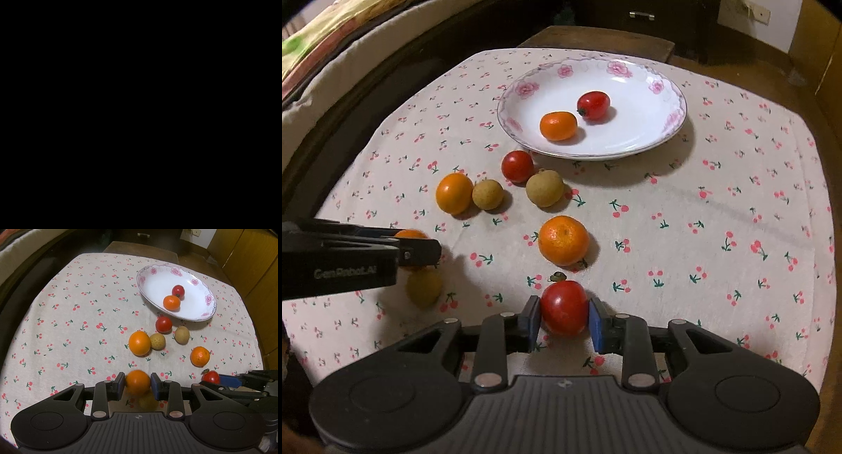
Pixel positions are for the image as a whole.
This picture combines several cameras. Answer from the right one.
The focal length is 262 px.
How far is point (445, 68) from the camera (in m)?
0.399
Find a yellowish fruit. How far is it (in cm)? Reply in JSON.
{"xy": [423, 287], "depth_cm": 17.5}
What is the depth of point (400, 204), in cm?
23.4
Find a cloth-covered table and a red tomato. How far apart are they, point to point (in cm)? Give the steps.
Cloth-covered table: pixel (701, 216), depth ≈ 19.1 cm
Red tomato: pixel (564, 306), depth ≈ 13.5 cm
Offset across the image ≈ 12.4 cm
Depth offset = 19.1 - 13.5 = 5.6 cm
Distance = √(offset across the image² + depth offset²) = √(12.4² + 5.6²) = 13.6 cm
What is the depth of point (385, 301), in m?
0.190
